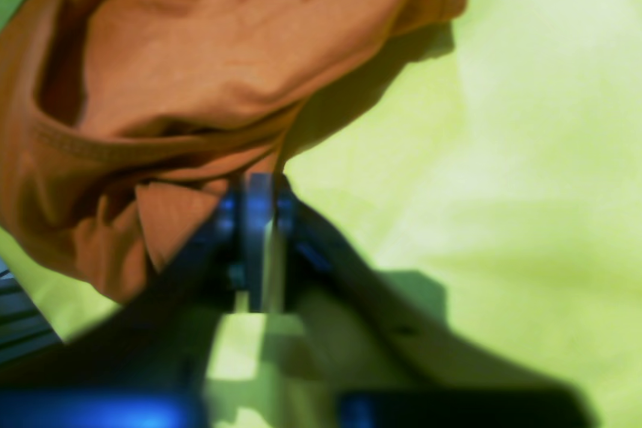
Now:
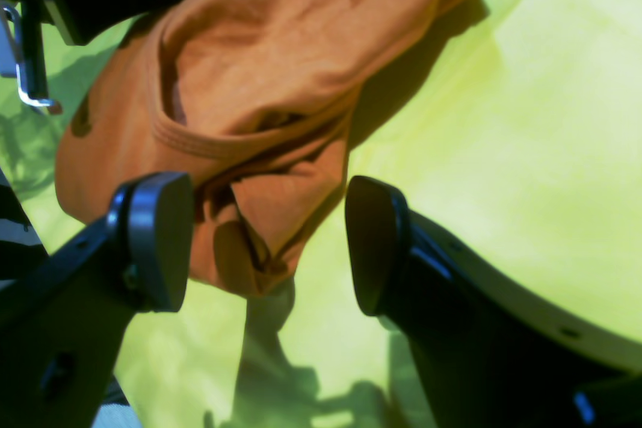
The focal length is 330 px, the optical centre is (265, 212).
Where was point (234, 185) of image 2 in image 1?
moved
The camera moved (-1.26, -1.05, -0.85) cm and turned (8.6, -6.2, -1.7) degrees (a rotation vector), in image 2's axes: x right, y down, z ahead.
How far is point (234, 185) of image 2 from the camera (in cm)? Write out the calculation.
Match in image 1: it moved, so can't triangulate
Depth by eye ≈ 16.1 cm
